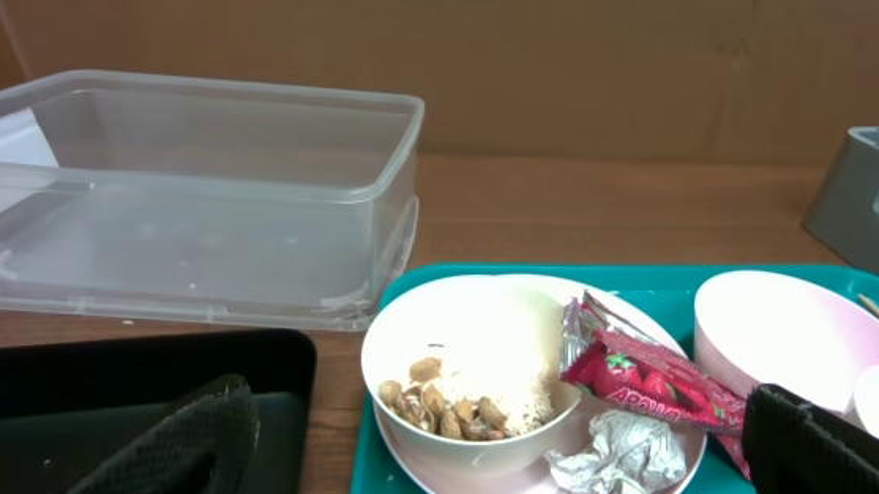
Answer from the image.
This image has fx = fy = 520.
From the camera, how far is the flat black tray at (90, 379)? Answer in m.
0.264 m from the camera.
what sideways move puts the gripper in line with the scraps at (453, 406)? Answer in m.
Best guess: 0.024 m to the left.
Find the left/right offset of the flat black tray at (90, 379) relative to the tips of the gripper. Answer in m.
0.213 m to the left.
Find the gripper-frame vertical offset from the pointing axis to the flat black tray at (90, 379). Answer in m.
Move 0.118 m down.
